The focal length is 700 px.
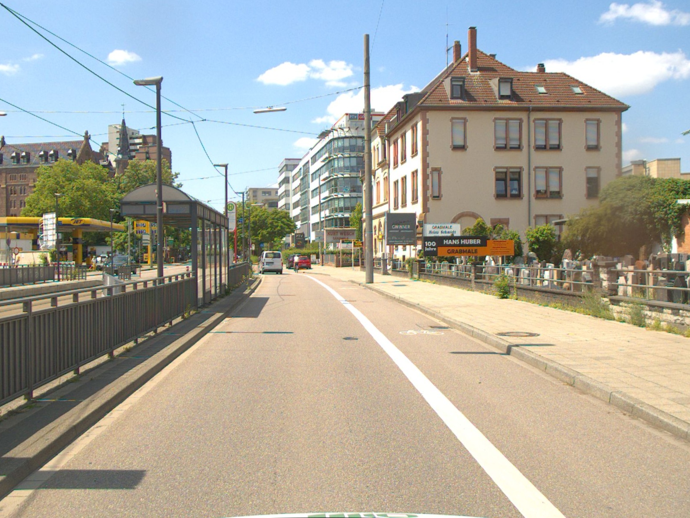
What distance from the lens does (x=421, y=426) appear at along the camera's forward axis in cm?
625

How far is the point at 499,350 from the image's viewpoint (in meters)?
11.4

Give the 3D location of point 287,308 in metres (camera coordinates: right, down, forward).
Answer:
(-1.62, 1.31, 19.48)

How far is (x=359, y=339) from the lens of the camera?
12555 millimetres

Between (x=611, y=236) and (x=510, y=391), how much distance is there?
31.3 meters

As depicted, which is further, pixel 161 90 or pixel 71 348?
pixel 161 90

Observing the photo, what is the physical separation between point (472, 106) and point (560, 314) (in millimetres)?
36437

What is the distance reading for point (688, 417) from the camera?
6.42 meters

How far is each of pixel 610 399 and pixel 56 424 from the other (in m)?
5.62

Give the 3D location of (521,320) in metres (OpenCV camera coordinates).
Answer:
(3.68, 1.23, 14.65)

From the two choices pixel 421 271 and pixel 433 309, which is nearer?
pixel 433 309

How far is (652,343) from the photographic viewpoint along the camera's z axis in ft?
35.1

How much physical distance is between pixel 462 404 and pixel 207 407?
2.62 m

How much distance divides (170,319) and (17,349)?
7.35 m

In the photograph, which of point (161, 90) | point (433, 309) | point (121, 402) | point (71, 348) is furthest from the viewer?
point (433, 309)

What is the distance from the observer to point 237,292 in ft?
82.3

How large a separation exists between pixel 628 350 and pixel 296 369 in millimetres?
4859

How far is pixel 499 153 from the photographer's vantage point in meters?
50.4

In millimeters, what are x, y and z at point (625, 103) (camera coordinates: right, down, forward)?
(20392, -10730, 51102)

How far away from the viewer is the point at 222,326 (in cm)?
1459

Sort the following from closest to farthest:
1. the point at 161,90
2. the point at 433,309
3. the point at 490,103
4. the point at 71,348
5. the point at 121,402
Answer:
the point at 121,402 → the point at 71,348 → the point at 161,90 → the point at 433,309 → the point at 490,103

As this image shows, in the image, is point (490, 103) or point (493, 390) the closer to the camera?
point (493, 390)

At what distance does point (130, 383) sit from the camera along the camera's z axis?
25.4 feet
